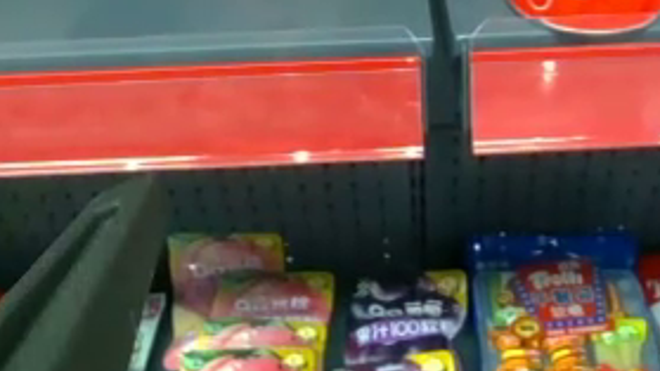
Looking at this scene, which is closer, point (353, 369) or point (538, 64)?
point (538, 64)

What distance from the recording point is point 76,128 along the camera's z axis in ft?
1.03

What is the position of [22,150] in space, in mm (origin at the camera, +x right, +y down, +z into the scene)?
(-120, -13, 319)

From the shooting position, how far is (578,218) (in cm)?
73.9

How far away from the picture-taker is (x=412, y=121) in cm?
30.0

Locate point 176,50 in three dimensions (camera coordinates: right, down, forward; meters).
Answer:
(-0.057, -0.050, 0.304)

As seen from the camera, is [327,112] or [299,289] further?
[299,289]

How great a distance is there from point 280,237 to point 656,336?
366 mm

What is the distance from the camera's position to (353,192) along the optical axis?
2.385ft

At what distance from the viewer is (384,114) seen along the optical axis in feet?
0.98

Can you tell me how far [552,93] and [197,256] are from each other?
1.776 ft

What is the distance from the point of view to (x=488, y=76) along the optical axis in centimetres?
29.2

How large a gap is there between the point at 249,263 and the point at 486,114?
504 mm

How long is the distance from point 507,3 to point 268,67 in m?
0.10

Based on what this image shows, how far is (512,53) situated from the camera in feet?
0.95

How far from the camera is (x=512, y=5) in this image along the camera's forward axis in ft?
1.04

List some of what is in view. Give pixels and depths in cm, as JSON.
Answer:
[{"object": "snack packets", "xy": [554, 358], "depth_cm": 62.4}]
